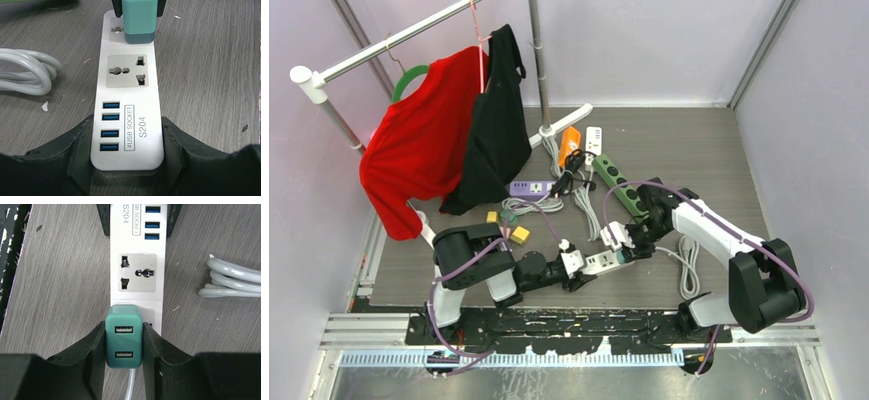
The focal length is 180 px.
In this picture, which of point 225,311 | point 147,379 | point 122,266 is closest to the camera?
point 147,379

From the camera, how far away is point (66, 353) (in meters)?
0.080

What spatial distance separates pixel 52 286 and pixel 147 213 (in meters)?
0.121

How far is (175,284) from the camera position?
0.193m

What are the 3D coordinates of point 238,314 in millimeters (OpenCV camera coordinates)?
(124, 14, 203)

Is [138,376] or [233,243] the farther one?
[138,376]

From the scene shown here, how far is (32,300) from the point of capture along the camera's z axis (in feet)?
0.621

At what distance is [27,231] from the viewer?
17.6 centimetres

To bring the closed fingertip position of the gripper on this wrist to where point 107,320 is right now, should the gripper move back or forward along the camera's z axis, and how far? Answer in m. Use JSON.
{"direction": "back", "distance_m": 0.030}

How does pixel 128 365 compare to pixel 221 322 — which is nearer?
pixel 128 365

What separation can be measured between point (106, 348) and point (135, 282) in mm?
65

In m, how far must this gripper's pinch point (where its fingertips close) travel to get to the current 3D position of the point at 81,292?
0.069

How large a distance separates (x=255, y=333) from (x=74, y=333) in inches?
8.35

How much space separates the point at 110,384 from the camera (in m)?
0.213

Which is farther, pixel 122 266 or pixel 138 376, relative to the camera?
pixel 138 376

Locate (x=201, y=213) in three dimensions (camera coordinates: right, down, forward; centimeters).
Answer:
(7.2, -9.0, 18.1)

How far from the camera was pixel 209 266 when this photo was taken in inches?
6.16

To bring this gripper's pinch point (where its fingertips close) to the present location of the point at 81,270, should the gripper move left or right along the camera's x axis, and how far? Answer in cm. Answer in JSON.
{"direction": "left", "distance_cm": 4.6}

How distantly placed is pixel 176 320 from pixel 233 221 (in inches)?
4.70

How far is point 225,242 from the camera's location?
18.7 cm

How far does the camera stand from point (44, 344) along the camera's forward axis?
0.199 metres

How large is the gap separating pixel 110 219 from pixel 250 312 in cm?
18.4

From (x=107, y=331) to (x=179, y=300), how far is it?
107 millimetres

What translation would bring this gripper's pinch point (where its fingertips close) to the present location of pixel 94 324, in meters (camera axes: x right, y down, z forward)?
(-0.035, 0.006, 0.049)

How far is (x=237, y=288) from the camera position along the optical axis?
15.1 centimetres

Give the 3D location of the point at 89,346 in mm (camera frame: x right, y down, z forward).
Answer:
(-21, 23, 90)

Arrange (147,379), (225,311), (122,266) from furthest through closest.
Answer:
1. (225,311)
2. (122,266)
3. (147,379)
